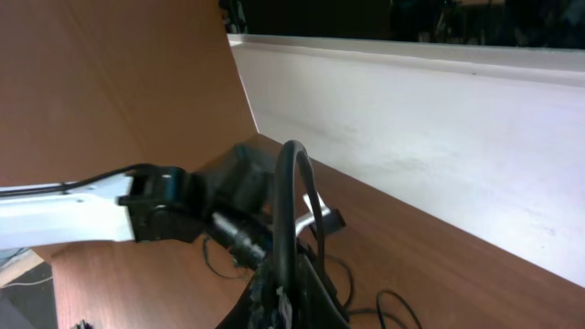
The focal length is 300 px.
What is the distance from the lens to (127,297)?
0.706 m

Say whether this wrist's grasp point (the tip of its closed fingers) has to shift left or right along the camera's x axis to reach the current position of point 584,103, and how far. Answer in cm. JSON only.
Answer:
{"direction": "right", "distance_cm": 40.1}

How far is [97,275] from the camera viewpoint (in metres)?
0.783

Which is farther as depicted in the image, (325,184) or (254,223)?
(325,184)

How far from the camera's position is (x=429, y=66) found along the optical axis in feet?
1.727

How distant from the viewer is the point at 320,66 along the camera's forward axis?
0.760 m

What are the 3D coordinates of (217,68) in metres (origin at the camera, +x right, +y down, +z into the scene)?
(-0.246, -0.319, 1.003)

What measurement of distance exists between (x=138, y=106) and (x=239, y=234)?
70.8 cm

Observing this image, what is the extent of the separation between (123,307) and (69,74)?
587mm

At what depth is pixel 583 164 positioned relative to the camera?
43.7cm

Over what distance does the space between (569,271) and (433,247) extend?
0.222m

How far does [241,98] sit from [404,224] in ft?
2.372

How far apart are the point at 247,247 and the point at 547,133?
0.479m

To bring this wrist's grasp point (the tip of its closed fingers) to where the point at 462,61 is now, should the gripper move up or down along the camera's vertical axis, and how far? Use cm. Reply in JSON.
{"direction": "up", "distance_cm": 20.1}

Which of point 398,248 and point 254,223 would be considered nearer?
point 254,223

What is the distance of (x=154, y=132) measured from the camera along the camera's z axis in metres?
0.940

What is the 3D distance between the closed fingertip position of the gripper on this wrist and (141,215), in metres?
0.259

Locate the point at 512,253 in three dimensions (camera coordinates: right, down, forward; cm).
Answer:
(45.7, 18.5, 60.2)

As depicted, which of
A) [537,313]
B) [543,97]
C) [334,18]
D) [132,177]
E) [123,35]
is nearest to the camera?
[132,177]

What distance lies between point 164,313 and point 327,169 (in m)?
0.592

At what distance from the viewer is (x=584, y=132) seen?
41.6cm

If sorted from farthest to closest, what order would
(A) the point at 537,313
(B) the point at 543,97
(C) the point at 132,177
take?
(A) the point at 537,313 > (B) the point at 543,97 > (C) the point at 132,177

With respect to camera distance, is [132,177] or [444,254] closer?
[132,177]

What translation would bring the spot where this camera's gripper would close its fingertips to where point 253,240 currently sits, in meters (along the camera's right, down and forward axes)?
(-0.042, 0.055, 0.250)

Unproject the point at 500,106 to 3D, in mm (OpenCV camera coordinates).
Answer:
(344, -93, 481)

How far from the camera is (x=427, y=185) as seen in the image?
2.264 ft

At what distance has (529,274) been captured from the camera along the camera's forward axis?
56.2cm
